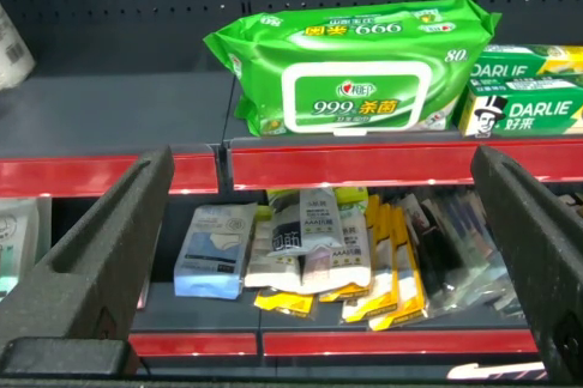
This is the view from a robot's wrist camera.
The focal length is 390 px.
Which horizontal direction in the image must a gripper holding the green wipes pack @ (348, 71) go to deliver it to the red edge strip @ (474, 341), right or left? Format: JSON
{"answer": "right"}

If the camera image were flipped horizontally, on which side of the green wipes pack @ (348, 71) would the red edge strip @ (474, 341) appear, left or right? Format: JSON
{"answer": "left"}

Suppose you list the objects from nearest to farthest relative to the camera. Is the green wipes pack @ (348, 71) listed later than the red edge strip @ (474, 341)? Format: JSON
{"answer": "no"}

